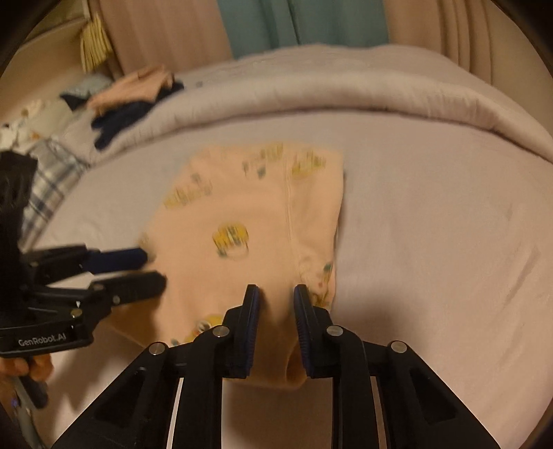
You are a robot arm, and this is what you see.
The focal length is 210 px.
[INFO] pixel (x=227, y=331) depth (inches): 3.0
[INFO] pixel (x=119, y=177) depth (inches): 14.4
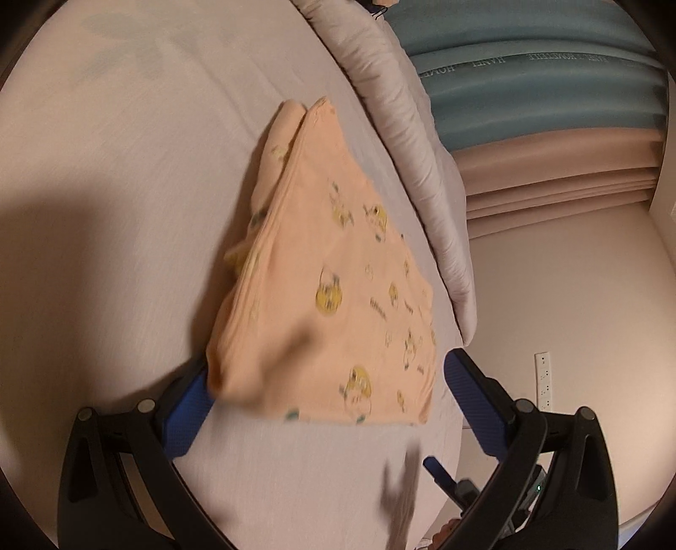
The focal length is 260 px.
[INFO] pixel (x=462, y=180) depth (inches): 48.3
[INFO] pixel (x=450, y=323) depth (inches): 28.0
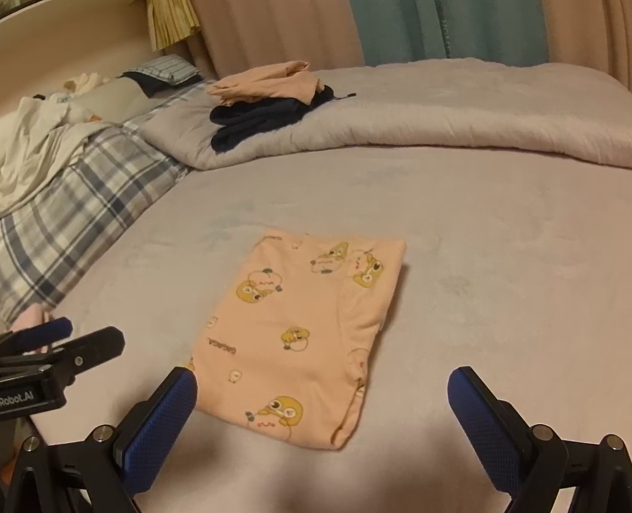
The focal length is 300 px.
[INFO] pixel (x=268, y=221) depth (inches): 18.7
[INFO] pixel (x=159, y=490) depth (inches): 7.1
